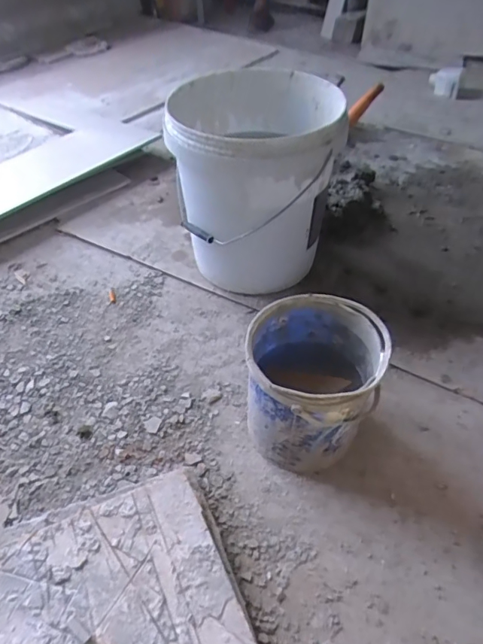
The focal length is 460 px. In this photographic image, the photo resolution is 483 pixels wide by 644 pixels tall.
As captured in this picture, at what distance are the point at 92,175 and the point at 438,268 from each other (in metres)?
0.856

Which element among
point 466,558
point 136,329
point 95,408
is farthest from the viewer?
point 136,329

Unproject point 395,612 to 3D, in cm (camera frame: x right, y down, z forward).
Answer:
(18.2, 34.2, 54.3)

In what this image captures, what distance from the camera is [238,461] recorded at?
0.670 metres

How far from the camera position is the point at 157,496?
57.8 centimetres

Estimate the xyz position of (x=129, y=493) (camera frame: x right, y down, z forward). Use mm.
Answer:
(-143, 218, 584)

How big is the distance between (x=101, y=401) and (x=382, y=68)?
1.477 metres

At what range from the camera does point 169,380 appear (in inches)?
30.11

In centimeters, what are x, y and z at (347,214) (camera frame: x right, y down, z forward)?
(22.4, -22.9, 97.6)

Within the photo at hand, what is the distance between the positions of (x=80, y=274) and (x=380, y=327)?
0.625m

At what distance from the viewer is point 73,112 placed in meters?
1.359

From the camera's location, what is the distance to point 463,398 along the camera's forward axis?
732 millimetres

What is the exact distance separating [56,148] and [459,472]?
117.8cm

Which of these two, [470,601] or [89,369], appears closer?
[470,601]

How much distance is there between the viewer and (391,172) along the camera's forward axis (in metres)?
1.153

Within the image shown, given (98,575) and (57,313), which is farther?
(57,313)

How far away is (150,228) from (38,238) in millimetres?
244

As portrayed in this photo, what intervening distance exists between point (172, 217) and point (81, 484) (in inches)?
24.57

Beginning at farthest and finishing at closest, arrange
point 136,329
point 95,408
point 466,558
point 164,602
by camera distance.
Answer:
1. point 136,329
2. point 95,408
3. point 466,558
4. point 164,602

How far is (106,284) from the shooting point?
91.8cm

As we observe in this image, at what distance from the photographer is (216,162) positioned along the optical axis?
2.189 ft

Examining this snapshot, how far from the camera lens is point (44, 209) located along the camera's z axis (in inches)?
42.40
